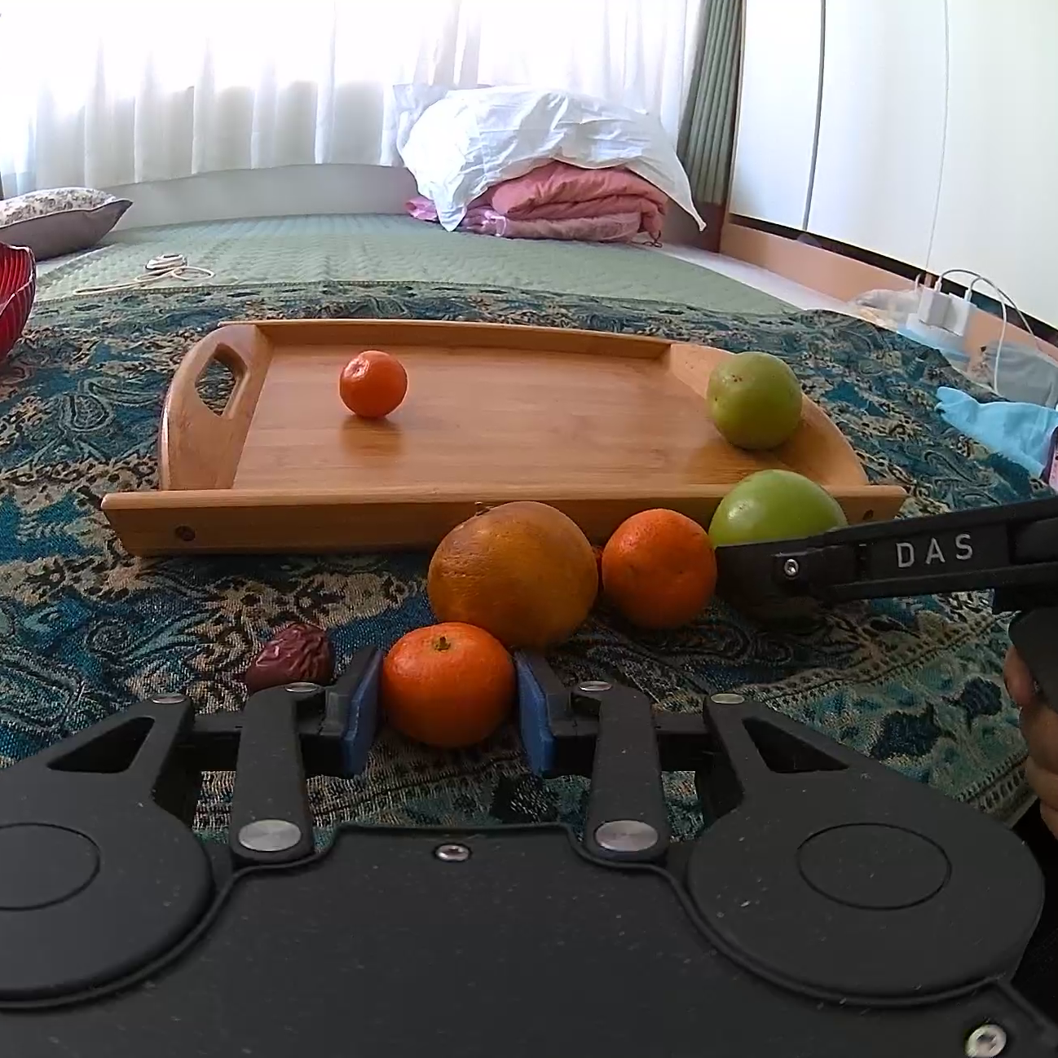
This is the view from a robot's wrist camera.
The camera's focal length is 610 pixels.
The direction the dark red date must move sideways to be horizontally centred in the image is right.
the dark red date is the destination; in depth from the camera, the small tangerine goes closer
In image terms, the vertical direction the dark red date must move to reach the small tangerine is up.
